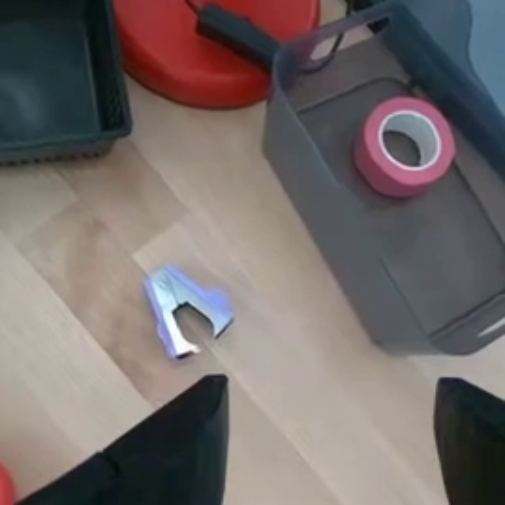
Measured in 3D, the distance from the purple staple remover seen at (173, 291) to the grey bin seen at (453, 261) is 19.1 centimetres.
Of the purple staple remover and the grey bin, the camera is closer to the purple staple remover.
The estimated depth of the basket seen at (14, 98) from the camera is 37.7 centimetres.
